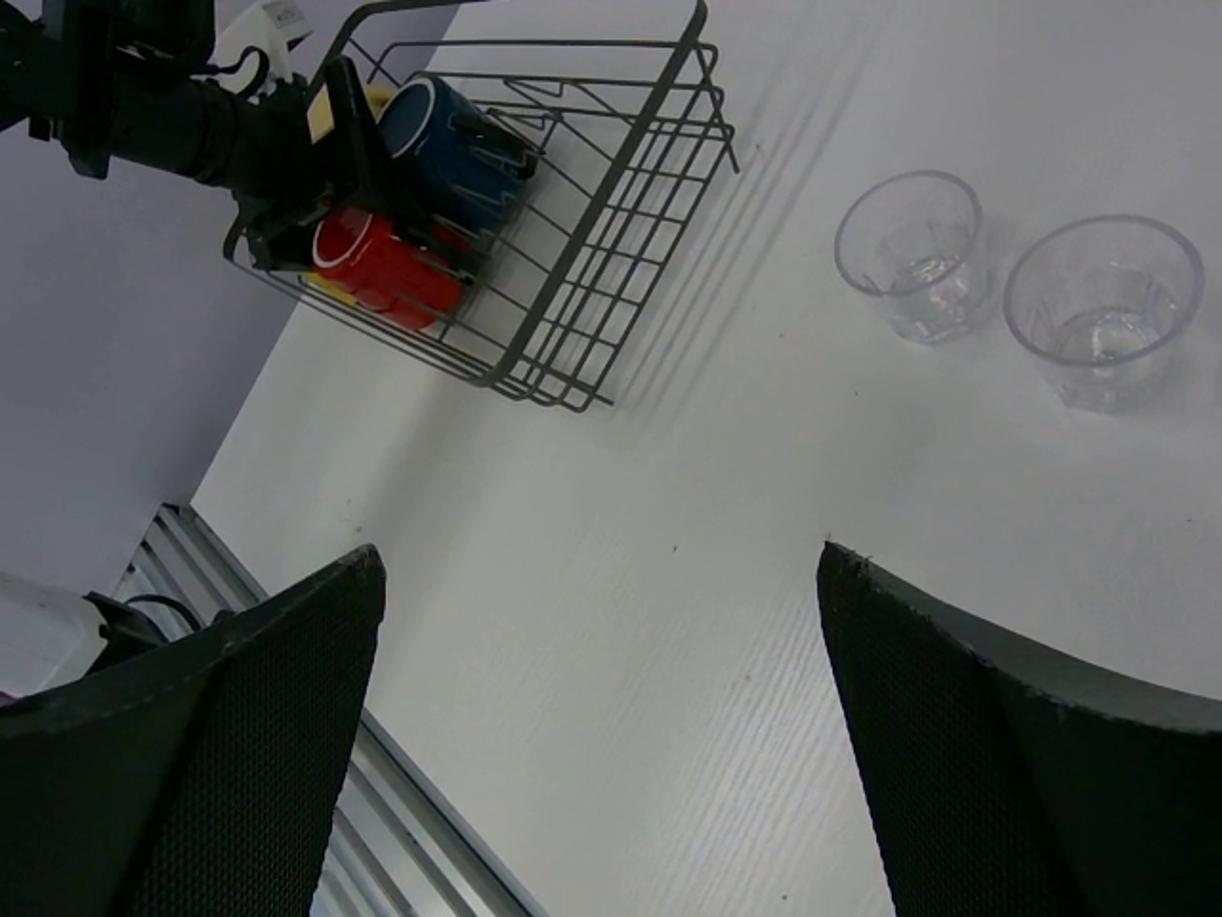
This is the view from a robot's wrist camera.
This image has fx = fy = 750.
Query: How far should the jaws open to grab the blue mug at [468, 163], in centimetres? No need to be exact. Spell it out.
Result: Seven centimetres
Query: What size is the blue mug at [468, 163] along its longest edge, in centimetres? No need to be exact. Spell it out.
Result: Twelve centimetres
Query: Could you estimate how far the red mug at [401, 281] is from the camera, in centimetres? No need to be exact. Spell it out.
Result: Fifty-five centimetres
